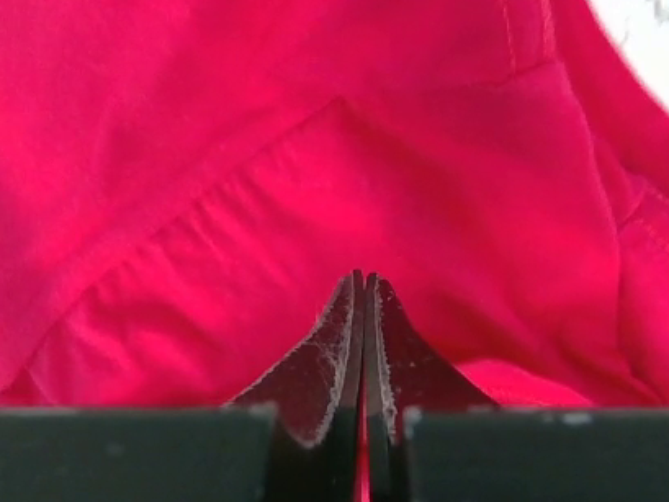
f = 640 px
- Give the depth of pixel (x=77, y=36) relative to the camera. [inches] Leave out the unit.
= 6.7
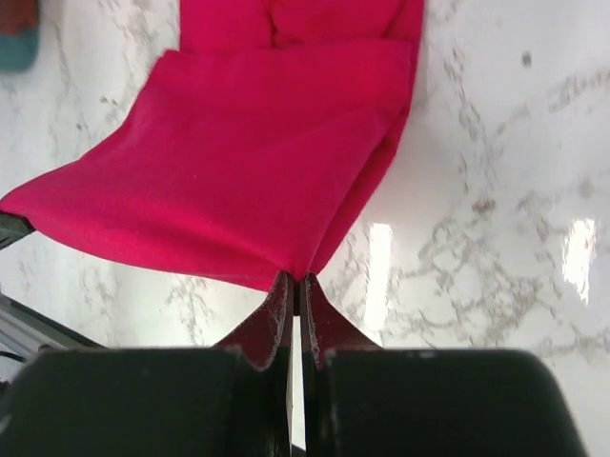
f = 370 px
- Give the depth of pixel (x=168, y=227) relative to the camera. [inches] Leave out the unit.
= 7.0
